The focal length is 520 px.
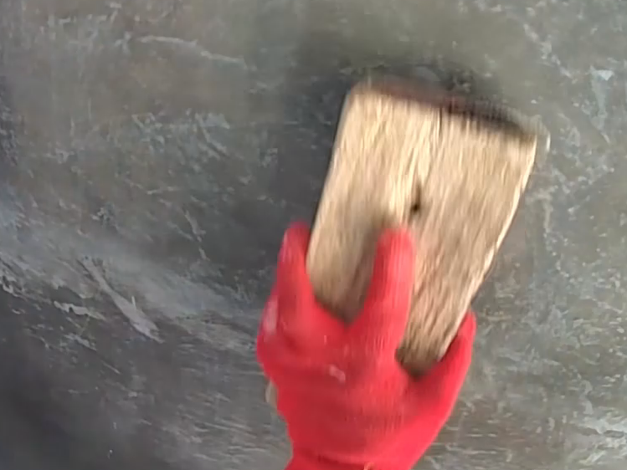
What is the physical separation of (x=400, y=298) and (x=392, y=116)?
89 mm

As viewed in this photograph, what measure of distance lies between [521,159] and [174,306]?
0.263 m

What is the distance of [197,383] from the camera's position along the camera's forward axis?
404 millimetres

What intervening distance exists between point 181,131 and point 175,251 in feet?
0.292

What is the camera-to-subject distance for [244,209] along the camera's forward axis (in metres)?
0.317

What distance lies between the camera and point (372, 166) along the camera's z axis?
0.779ft

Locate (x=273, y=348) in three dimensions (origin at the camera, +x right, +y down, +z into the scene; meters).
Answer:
(-0.021, 0.063, 0.280)

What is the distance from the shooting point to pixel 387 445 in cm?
26.3

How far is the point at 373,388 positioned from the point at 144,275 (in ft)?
0.635

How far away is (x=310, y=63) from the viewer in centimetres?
26.5

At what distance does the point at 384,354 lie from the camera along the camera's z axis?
260 millimetres

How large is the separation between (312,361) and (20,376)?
39.1cm

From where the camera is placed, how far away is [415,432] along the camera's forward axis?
267mm

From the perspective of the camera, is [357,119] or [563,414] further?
[563,414]

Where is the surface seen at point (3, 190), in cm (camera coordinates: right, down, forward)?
(-24.8, -3.4, 35.9)

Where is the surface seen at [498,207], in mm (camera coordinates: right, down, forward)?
(88, -12, 232)

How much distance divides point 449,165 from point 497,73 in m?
0.063

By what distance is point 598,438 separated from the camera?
1.131ft

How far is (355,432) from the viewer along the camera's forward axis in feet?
0.861
